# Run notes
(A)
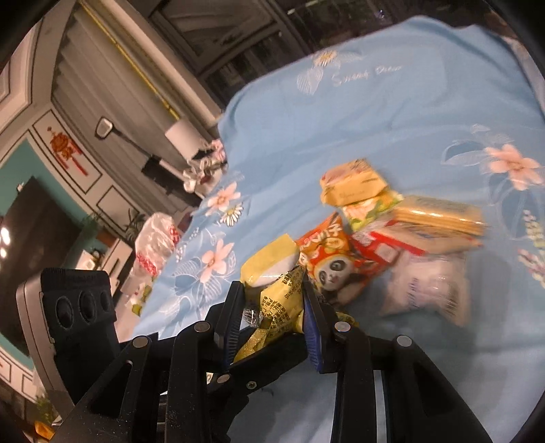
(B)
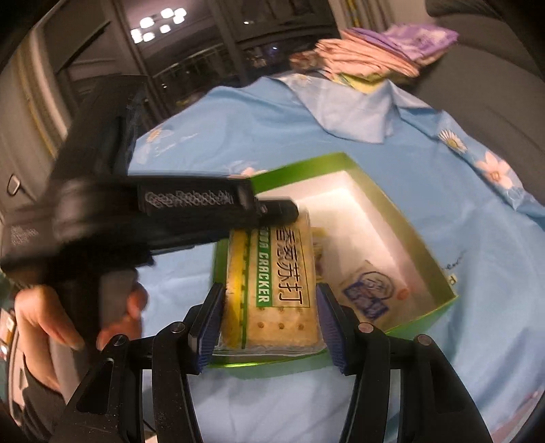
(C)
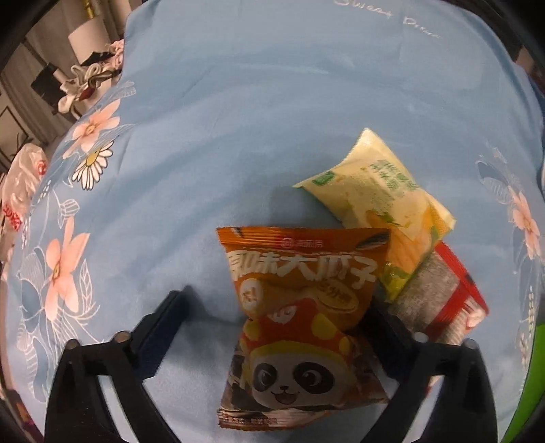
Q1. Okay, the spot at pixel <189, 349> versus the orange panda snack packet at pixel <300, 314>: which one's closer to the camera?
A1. The orange panda snack packet at pixel <300, 314>.

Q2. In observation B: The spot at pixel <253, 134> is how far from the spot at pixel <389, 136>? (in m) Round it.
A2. 0.39 m.

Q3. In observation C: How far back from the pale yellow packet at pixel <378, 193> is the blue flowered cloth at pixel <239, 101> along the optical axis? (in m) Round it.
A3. 0.05 m.

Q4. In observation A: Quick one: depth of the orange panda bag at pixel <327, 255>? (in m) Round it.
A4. 0.20 m.

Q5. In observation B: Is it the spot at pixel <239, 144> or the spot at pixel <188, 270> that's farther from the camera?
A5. The spot at pixel <239, 144>.

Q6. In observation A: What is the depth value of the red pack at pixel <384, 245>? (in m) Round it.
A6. 0.19 m.

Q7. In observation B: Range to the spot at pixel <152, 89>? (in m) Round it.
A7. 0.90 m.

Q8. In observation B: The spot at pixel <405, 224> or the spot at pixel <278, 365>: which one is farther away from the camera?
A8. The spot at pixel <405, 224>.

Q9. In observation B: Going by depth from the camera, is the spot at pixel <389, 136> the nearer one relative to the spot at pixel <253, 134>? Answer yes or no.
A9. Yes.

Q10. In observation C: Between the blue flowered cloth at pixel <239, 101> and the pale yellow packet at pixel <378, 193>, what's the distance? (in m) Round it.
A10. 0.14 m.

